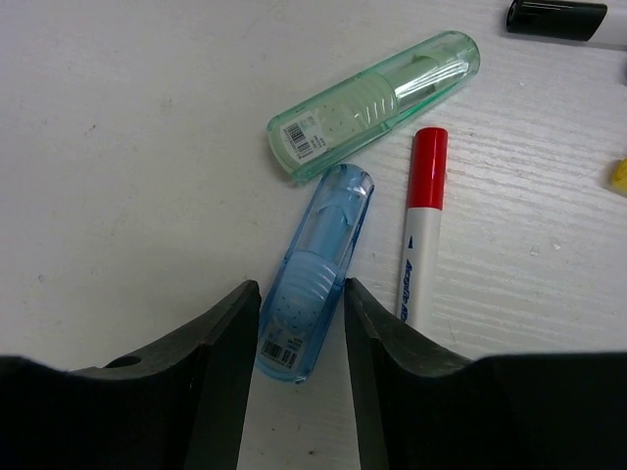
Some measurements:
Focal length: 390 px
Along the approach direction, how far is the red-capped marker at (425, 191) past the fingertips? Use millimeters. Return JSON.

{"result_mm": 27}

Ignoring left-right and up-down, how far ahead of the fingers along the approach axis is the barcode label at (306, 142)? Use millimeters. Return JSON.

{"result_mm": 44}

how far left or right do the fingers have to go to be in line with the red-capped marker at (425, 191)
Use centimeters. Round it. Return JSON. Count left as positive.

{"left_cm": -5}

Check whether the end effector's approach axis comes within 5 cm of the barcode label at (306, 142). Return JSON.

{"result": true}

